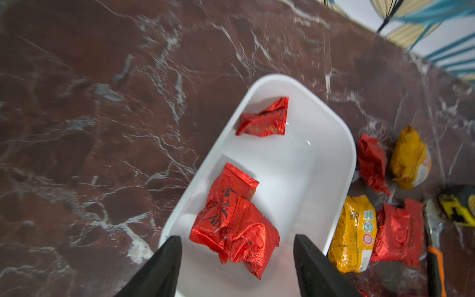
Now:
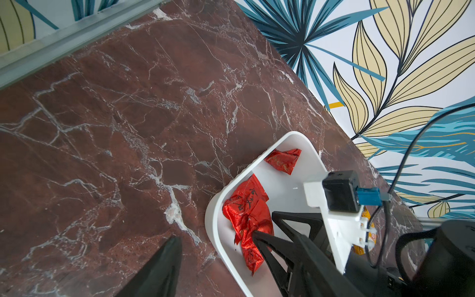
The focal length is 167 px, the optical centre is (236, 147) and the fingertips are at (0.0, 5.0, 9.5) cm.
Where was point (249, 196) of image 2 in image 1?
[223, 201]
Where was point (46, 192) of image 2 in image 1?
out of view
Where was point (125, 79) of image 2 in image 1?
[3, 120]
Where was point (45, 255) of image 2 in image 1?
out of view
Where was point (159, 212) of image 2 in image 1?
[121, 258]
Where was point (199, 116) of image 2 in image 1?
[127, 118]
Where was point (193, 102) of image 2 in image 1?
[112, 102]
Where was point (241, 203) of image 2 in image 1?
[216, 213]
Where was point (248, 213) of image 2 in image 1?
[226, 224]
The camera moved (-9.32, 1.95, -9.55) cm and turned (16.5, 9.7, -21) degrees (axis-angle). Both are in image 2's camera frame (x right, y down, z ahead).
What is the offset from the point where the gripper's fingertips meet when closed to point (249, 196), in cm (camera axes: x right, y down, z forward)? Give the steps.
In image 1: (223, 201)
Lens distortion: small
Without the rotation = (223, 201) rotated by (-16.5, -9.7, 21) degrees = (158, 248)
Parallax in x = 158 − 249 = -91 px
Pixels from centre = 158 − 236 = -78 px
Depth = (focal length × move right − pixels from centre × move ahead) ÷ parallax = (167 × (-9.32) − (-78) × (-9.55)) ÷ (-91) = (-1556.44 − 744.9) ÷ (-91) = -2301.34 ÷ (-91) = 25.3 cm
Right of the camera ≈ 1.9 cm
Down from the camera ≈ 6.9 cm
From the fingertips = (right, down, depth) − fingertips = (1.9, 6.9, 25.3) − (0.0, 5.0, 9.5) = (1.9, 1.9, 15.8) cm
Is that point where the fingertips would close? no
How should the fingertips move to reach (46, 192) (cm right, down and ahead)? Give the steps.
In image 1: out of view, so can't triangulate
Depth by eye ≈ 17.4 cm
Right of the camera ≈ -20.0 cm
Down from the camera ≈ 4.4 cm
From the fingertips = (right, down, depth) − fingertips = (-20.0, 4.4, 17.4) − (0.0, 5.0, 9.5) = (-20.0, -0.6, 7.9) cm
Is that point where the fingertips would close? no
